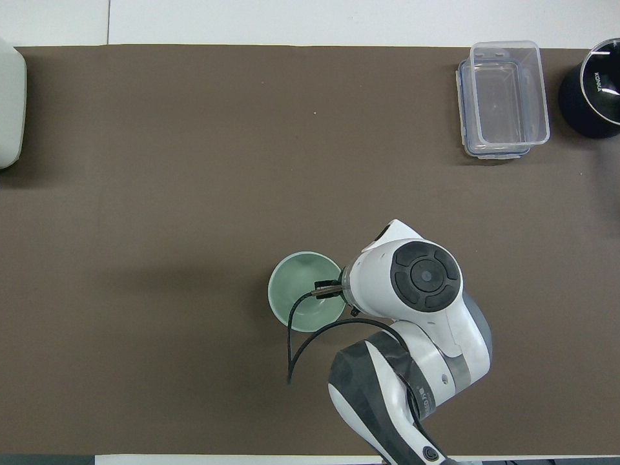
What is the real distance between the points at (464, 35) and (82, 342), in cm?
97.0
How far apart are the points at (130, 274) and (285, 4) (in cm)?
63.2
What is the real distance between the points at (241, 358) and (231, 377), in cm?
3.9
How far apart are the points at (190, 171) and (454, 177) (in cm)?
52.1
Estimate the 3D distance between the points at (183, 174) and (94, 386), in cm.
43.1
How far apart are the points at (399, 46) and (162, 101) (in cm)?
49.3
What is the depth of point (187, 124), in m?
0.887
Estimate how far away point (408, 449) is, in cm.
40.1
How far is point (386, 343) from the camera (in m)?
0.460
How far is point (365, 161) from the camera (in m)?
0.876
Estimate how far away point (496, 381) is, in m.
0.820
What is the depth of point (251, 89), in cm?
88.9
